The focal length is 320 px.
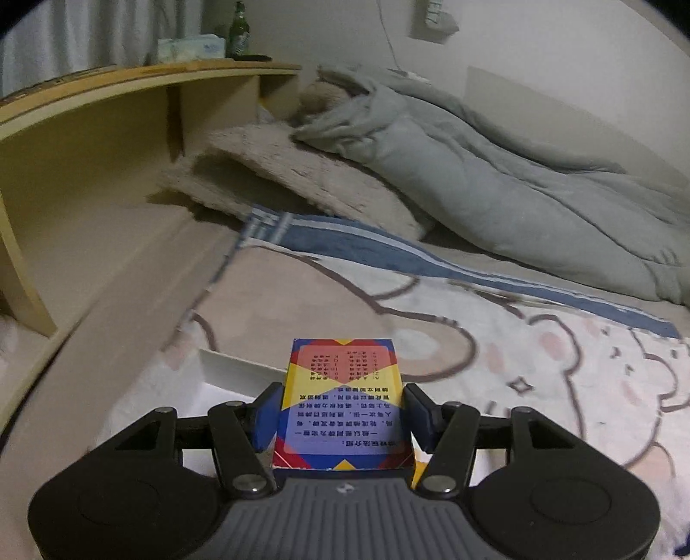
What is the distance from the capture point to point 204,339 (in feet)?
1.04

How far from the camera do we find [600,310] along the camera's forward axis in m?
0.45

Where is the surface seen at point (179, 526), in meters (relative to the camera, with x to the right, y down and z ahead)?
(-0.031, 0.040, 0.045)

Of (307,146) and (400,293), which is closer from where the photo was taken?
(400,293)

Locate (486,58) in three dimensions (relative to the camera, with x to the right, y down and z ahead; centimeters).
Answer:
(46.9, -84.5, 73.2)

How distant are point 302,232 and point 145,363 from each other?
30.2 cm

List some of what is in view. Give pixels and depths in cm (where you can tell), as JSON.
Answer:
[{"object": "beige pillow", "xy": [301, 172], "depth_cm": 47.5}, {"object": "wooden headboard shelf", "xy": [108, 138], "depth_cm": 49.1}, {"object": "grey duvet", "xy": [495, 185], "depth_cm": 56.9}, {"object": "bottle", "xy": [238, 32]}]

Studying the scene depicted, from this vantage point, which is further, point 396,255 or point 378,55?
point 378,55

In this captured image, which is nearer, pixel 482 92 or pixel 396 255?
pixel 396 255

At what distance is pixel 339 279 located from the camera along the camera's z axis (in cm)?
44.1

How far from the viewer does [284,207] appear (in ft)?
1.68

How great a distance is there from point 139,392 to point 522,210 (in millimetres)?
703

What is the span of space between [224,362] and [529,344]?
384mm

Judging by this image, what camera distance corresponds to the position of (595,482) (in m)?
0.05

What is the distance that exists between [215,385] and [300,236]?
0.914 feet

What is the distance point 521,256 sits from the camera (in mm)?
581

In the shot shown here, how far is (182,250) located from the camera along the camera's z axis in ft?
1.57

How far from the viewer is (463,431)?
0.09 meters
